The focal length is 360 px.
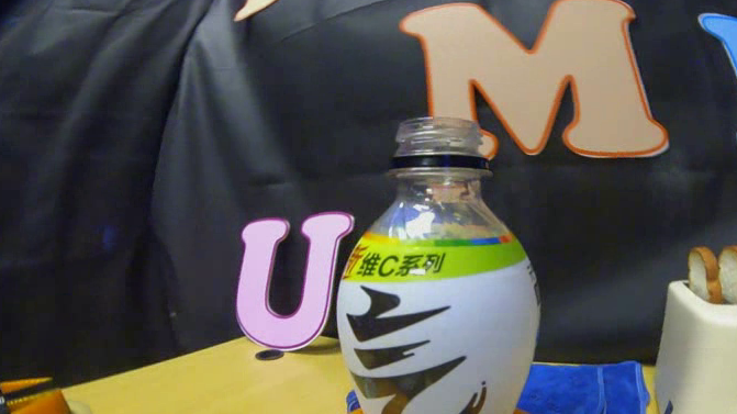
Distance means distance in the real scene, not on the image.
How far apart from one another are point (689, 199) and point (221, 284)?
0.924m

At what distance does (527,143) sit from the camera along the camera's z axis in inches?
17.20

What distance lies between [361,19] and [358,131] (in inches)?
11.16

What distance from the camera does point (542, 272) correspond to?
43.5cm

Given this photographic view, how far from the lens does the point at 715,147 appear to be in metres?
0.290

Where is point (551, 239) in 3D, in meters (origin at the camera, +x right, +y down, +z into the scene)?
(0.250, 0.046, 0.426)

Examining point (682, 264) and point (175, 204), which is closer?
point (682, 264)

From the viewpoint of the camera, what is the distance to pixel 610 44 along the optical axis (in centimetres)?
36.4

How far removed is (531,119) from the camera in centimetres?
43.5

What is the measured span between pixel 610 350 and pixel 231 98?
3.163ft

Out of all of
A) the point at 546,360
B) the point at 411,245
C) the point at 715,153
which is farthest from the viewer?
the point at 546,360

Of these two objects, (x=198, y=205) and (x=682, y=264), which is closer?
(x=682, y=264)

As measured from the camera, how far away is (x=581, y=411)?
0.254 m

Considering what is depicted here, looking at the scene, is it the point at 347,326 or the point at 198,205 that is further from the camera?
the point at 198,205

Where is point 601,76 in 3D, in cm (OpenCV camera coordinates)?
(30.5, -22.6, 37.6)

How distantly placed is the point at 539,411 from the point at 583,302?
20.1 centimetres

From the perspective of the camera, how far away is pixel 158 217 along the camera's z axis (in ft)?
2.831

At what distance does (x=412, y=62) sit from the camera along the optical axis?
1.803ft

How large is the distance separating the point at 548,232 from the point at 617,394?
0.268 m

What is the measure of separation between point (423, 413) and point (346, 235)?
1.775ft

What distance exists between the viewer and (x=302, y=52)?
0.693 m

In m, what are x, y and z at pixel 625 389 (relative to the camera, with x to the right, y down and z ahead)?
(0.307, 0.247, 0.280)

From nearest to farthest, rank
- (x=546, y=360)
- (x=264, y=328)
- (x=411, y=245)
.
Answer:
(x=411, y=245), (x=546, y=360), (x=264, y=328)
